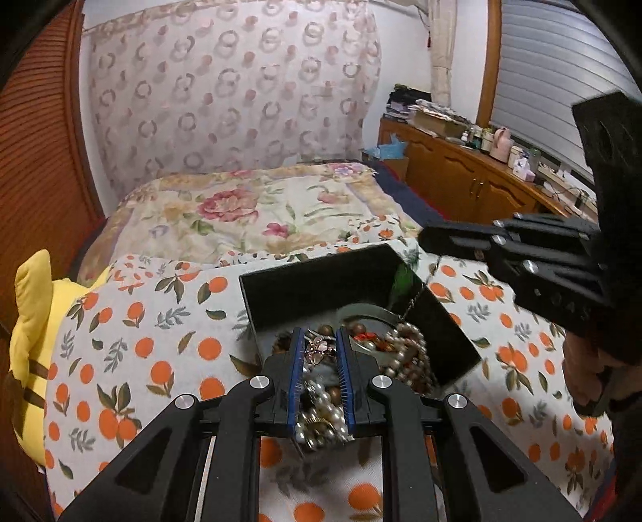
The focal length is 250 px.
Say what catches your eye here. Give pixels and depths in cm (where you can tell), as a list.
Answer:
- black jewelry box (316, 276): 19.6 cm
- green-bead chain necklace (402, 276)
- wooden cabinet (474, 180): 121.8 cm
- small rose-gold brooch (318, 348)
- yellow plush toy (29, 321)
- floral quilt (249, 212): 89.4 cm

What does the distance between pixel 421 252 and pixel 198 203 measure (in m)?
0.958

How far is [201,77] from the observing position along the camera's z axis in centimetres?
119.0

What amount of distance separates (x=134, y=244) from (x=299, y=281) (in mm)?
771

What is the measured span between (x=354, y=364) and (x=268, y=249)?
25.87 inches

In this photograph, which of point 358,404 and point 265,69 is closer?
point 358,404

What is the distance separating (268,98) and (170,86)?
30.31 inches

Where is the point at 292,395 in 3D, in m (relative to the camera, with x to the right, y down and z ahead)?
(-0.010, 0.041, 0.076)

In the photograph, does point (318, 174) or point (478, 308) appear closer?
point (478, 308)

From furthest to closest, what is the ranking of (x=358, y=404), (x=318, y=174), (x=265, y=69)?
(x=265, y=69), (x=318, y=174), (x=358, y=404)

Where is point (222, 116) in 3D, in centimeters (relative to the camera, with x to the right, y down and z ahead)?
(-73.4, -116.9, 146.1)

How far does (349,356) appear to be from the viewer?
0.096m

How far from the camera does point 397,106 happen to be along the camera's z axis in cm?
170.1

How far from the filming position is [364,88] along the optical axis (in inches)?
63.29

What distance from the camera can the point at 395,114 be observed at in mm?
1743

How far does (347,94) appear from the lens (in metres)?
1.618

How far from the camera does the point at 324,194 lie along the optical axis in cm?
104.9

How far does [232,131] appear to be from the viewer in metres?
1.580
